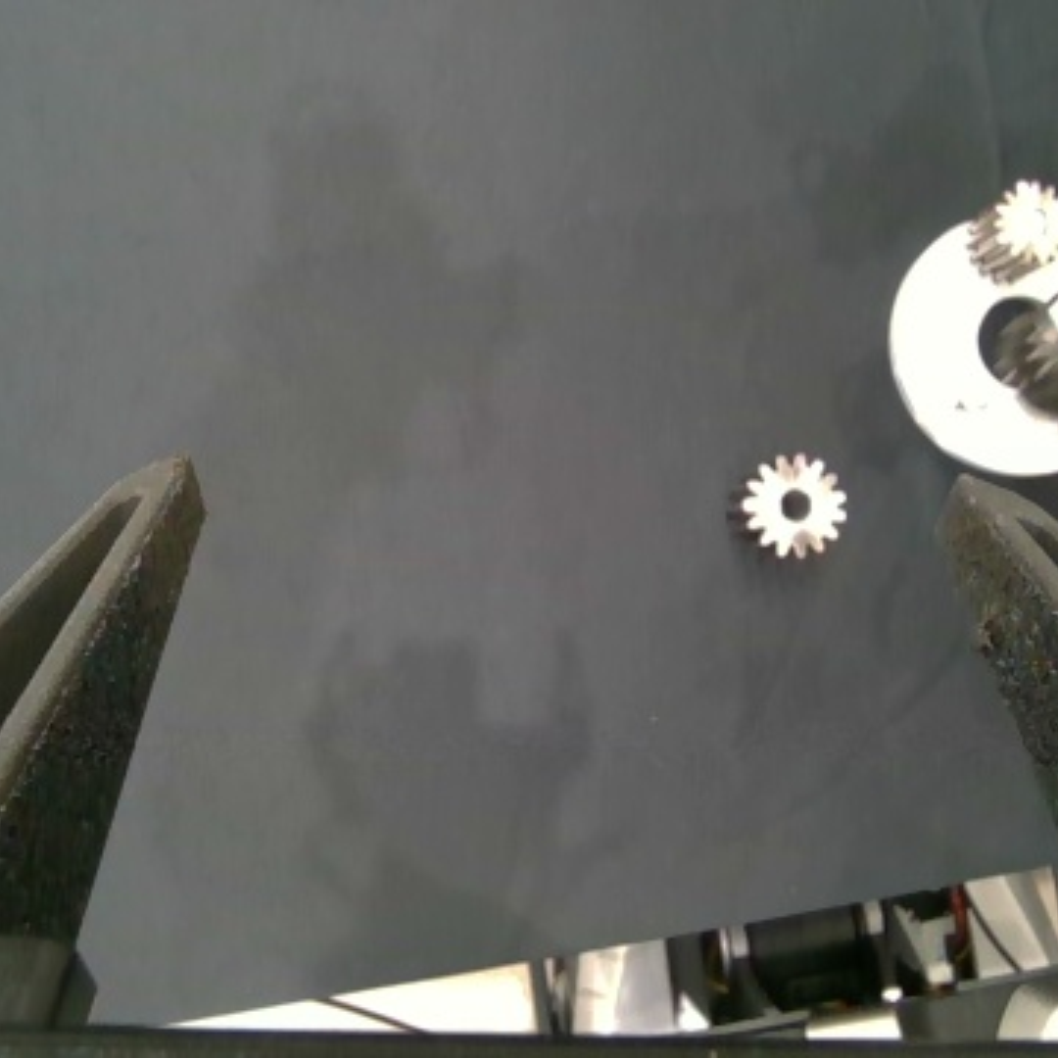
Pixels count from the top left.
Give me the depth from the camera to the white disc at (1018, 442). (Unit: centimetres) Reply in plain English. In this image, the depth of the white disc at (1018, 442) is roughly 49.9 cm.
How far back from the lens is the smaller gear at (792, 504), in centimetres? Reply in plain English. Relative to the camera, the smaller gear at (792, 504) sits at a depth of 46.9 cm.
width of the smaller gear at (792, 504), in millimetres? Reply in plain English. The breadth of the smaller gear at (792, 504) is about 49 mm.
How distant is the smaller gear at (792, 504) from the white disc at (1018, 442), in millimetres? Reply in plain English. A straight line from the white disc at (1018, 442) to the smaller gear at (792, 504) would be 137 mm long.
